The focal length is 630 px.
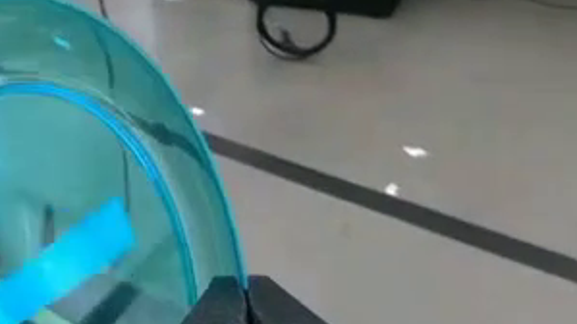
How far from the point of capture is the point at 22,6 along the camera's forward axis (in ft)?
0.473

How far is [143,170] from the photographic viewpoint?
139 millimetres

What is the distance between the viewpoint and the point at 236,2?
2654 millimetres

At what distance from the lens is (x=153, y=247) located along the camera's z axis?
0.136 m

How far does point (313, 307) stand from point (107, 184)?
139.4cm

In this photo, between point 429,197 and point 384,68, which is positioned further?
point 384,68

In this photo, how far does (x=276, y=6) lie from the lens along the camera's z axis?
253.8 cm

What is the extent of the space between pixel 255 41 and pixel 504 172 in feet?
3.460

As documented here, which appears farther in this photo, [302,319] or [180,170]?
[180,170]

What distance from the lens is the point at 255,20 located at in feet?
8.305

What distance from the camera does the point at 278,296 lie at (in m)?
0.097

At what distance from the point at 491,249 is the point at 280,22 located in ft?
4.131

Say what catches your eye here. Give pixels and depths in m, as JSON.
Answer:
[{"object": "plate", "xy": [10, 305], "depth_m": 0.144}]

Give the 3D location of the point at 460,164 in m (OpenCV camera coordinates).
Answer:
(0.465, 0.010, 1.834)

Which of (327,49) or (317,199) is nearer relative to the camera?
(317,199)

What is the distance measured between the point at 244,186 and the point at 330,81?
557 millimetres

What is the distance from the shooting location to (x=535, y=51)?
2.233m

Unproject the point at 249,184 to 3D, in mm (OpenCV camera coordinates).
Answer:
(-116, 65, 1824)
